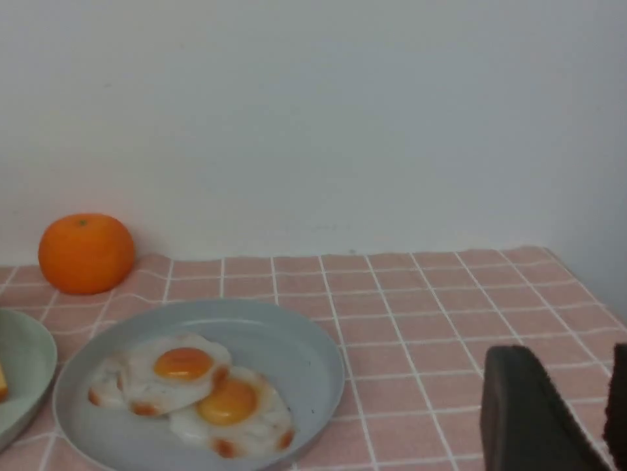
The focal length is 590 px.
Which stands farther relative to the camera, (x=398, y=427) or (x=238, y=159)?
(x=238, y=159)

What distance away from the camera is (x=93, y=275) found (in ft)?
1.67

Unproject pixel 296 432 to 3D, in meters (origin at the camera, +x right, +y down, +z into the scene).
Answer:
(-0.011, 0.124, 0.371)

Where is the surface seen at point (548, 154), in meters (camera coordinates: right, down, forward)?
(0.229, -0.079, 0.574)

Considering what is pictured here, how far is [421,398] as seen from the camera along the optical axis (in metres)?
0.41

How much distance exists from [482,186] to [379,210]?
0.10 m

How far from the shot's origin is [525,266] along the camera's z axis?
0.58m

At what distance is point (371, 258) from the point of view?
59.4 cm

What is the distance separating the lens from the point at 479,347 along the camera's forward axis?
1.515 feet

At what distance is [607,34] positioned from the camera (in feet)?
1.73

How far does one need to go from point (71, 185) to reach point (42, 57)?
0.364 feet

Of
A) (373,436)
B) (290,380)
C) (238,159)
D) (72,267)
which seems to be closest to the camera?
(373,436)

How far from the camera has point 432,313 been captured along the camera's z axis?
0.51 m

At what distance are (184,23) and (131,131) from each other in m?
0.10

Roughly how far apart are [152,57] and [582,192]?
0.43m

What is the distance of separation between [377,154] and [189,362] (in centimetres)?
26.8

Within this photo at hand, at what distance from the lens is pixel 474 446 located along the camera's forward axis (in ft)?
1.21

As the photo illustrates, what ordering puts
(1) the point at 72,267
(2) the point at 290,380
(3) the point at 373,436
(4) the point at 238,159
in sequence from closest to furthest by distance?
1. (3) the point at 373,436
2. (2) the point at 290,380
3. (1) the point at 72,267
4. (4) the point at 238,159

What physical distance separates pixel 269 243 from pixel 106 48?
0.22 metres

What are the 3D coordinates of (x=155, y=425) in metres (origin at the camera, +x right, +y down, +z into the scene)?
(-0.098, 0.118, 0.372)

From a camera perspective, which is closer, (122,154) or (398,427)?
(398,427)

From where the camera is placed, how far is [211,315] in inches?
18.91

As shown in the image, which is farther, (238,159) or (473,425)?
(238,159)
